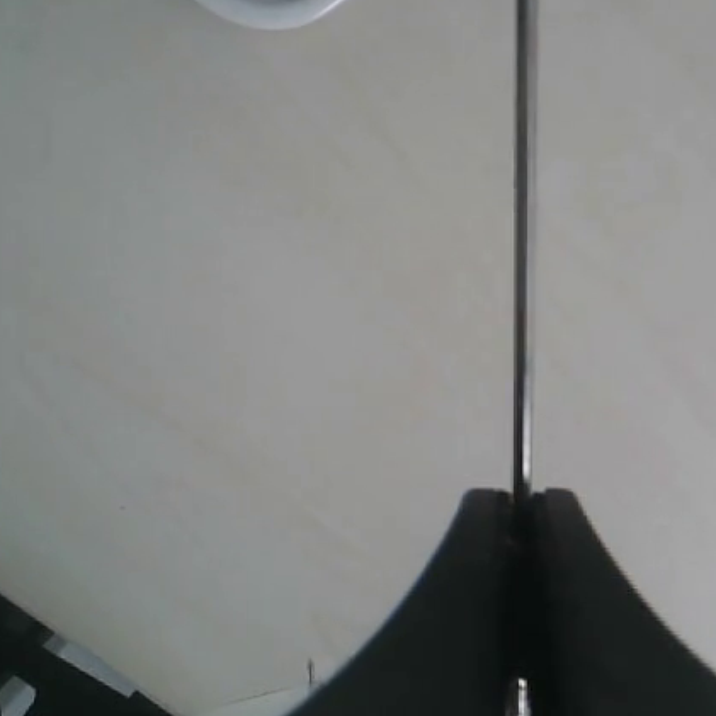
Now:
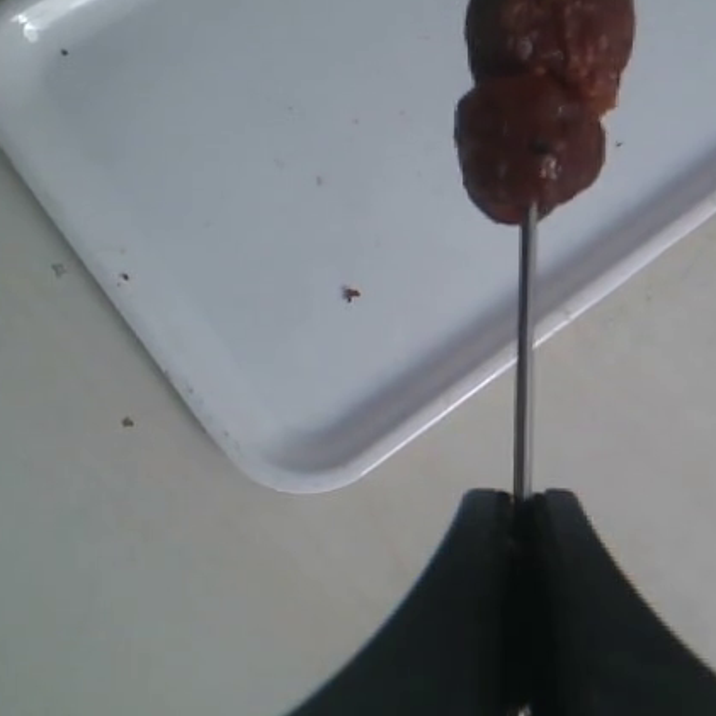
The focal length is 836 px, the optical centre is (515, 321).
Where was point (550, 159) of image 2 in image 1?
moved
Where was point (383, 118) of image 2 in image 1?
out of view
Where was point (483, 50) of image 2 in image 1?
moved
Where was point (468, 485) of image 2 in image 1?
[439, 29]
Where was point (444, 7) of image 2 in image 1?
out of view
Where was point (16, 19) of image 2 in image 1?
out of view
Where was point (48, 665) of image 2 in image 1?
[19, 194]
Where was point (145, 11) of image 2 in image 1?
out of view
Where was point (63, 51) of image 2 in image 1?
out of view
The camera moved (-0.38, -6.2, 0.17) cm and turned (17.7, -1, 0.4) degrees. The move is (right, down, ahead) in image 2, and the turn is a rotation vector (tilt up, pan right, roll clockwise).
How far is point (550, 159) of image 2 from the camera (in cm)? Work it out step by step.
In image 1: it moved, so can't triangulate
Depth by eye ~ 10.6 cm
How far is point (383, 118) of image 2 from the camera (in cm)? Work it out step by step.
In image 1: out of view, so can't triangulate
Depth by eye ~ 29.8 cm
